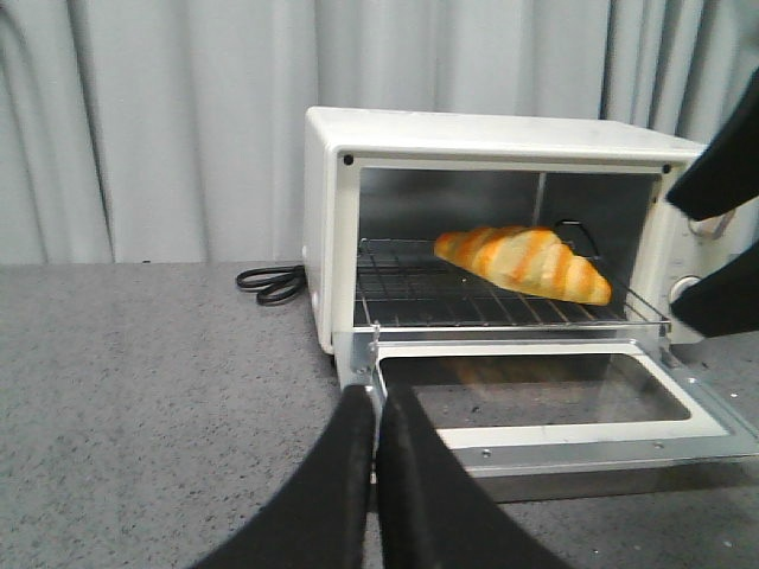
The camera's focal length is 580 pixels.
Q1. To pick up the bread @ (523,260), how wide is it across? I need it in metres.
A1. 0.056 m

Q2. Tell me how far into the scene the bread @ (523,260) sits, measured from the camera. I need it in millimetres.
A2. 492 mm

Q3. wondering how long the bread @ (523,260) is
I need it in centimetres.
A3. 14.4 cm

